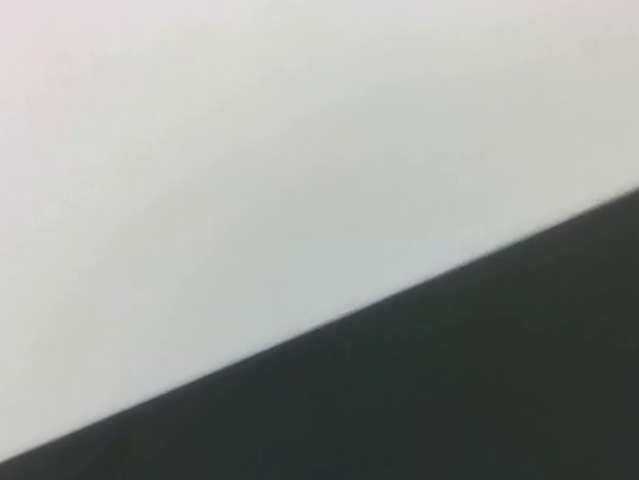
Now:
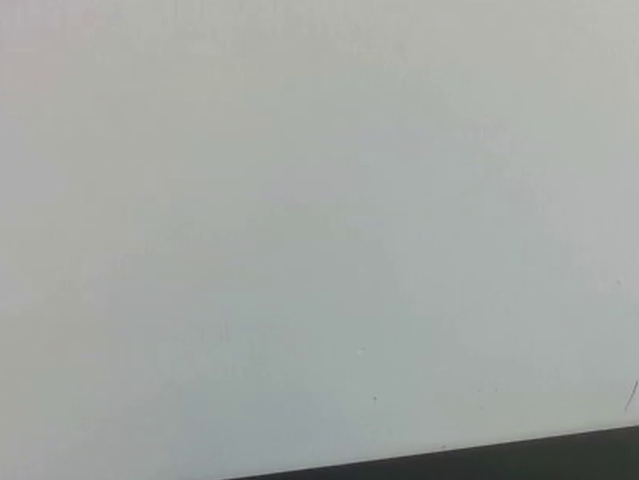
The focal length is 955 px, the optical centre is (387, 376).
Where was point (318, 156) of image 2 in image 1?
out of view
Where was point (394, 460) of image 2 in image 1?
[493, 258]
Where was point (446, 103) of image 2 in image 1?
out of view
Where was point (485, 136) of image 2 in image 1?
out of view
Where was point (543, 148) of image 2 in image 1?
out of view
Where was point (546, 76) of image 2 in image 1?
out of view
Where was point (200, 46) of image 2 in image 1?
out of view
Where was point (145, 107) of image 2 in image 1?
out of view
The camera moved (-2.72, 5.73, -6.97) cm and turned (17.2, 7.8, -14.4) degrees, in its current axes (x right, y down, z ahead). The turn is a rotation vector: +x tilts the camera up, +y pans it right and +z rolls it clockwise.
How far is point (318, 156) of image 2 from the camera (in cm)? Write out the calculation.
Same point in image 1: out of view, so can't triangulate
Depth by eye ≈ 60.6 cm
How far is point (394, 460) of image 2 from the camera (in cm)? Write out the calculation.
Same point in image 1: (493, 258)
Lens distortion: small
Without the rotation = (493, 258) rotated by (-17.2, -7.8, 14.4) degrees = (353, 558)
Disparity in y = 558 - 460 = 98 px
Pixels from centre = 558 - 376 = 182 px
Depth = (focal length * move down - pixels from centre * move ahead) / disparity = (955 * 5.73 - 182 * (-6.97)) / 98 = (5472.15 - (-1268.54)) / 98 = 6740.69 / 98 = 68.8 cm
